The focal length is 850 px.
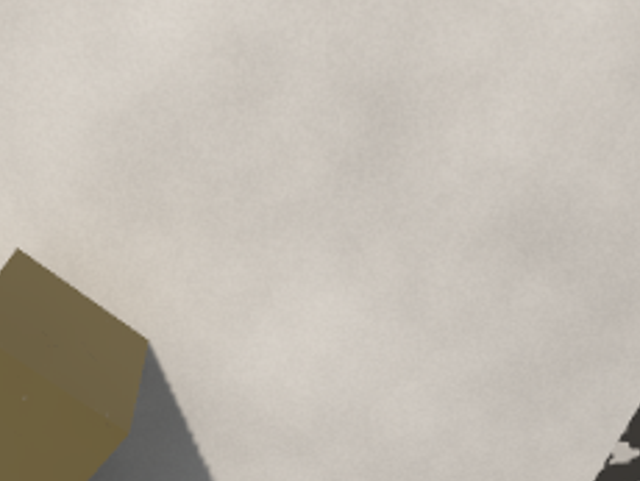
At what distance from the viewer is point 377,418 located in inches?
7.25

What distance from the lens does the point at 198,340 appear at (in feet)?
0.57

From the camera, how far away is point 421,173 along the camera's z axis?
0.550ft

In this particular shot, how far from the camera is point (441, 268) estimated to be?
6.86 inches

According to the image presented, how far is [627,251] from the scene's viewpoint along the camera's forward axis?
0.581 ft

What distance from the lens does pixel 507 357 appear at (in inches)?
7.17
